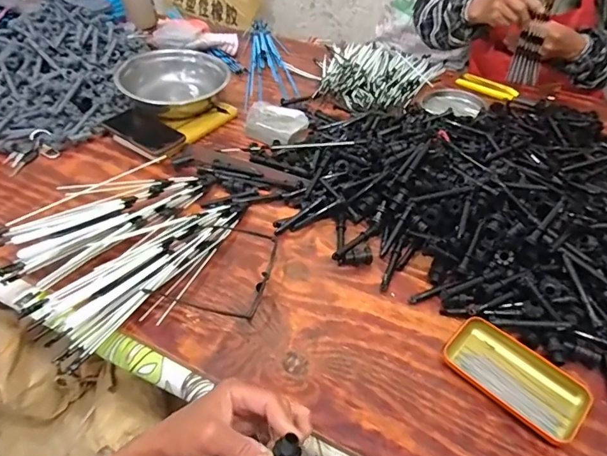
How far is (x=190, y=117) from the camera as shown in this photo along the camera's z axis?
91.4cm

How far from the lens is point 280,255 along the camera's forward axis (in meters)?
0.660

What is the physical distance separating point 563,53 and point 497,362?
78.7 centimetres

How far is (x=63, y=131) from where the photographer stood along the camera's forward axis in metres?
0.908

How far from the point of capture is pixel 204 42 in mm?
1136

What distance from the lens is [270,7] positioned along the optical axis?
7.107 feet

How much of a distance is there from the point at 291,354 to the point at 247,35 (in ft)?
3.241

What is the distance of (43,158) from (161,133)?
9.53 inches

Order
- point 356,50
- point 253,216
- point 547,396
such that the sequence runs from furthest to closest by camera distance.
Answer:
point 356,50 > point 253,216 > point 547,396

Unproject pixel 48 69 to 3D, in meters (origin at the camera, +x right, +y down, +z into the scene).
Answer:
(-0.565, -0.352, 0.982)

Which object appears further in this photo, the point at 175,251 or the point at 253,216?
the point at 253,216

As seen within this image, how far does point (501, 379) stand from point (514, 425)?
2.00 inches

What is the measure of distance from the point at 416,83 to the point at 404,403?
0.749 meters

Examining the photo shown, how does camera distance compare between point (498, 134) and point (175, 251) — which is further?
point (498, 134)

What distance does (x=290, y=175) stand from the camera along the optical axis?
0.765m

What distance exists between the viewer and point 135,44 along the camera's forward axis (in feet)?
3.802

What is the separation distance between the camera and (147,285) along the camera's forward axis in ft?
1.976

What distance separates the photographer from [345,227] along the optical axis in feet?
2.256

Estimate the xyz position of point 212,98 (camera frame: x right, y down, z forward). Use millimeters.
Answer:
(-188, -268, 908)

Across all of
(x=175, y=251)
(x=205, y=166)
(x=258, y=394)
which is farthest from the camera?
(x=205, y=166)

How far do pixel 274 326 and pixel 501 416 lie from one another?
27.5 cm

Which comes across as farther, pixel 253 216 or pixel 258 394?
pixel 253 216

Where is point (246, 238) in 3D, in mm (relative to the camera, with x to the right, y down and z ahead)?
(-87, 15, 687)
